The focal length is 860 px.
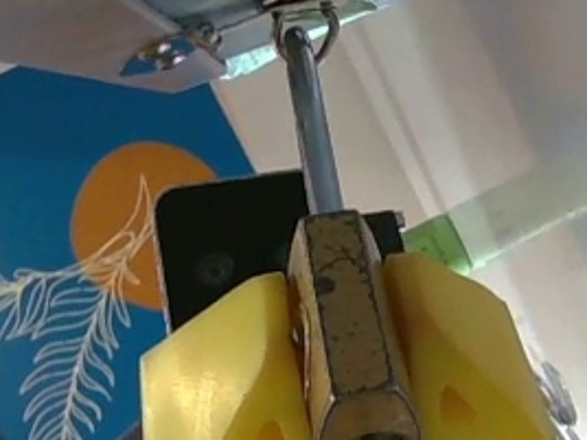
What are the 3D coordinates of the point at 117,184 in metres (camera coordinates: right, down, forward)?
(-0.163, -0.031, 0.861)

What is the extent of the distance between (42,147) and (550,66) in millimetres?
708

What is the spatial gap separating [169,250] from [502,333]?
0.11 meters

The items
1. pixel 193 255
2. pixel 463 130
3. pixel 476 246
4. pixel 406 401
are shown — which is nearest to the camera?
pixel 406 401

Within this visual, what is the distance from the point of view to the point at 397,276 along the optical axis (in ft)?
0.36

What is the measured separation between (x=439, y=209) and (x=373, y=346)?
1.929 feet

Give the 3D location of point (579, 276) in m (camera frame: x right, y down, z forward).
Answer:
(0.104, 0.020, 0.301)

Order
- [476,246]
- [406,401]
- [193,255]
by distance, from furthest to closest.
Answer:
1. [476,246]
2. [193,255]
3. [406,401]

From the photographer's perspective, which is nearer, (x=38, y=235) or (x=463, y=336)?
(x=463, y=336)

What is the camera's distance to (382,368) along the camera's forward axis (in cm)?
9.8

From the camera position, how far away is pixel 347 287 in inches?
4.06

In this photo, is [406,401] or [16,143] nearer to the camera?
[406,401]

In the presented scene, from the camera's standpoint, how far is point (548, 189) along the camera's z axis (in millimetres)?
285

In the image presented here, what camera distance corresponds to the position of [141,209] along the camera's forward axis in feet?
2.83

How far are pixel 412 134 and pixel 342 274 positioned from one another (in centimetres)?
51.1

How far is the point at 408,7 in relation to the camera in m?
0.39

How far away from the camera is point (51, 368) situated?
0.87 metres

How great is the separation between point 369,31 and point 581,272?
1.048 feet

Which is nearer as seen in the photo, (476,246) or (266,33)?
(266,33)

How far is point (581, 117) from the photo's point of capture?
215 mm

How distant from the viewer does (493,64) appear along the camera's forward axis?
0.920 feet

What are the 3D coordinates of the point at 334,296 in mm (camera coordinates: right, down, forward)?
(5, 9, 102)
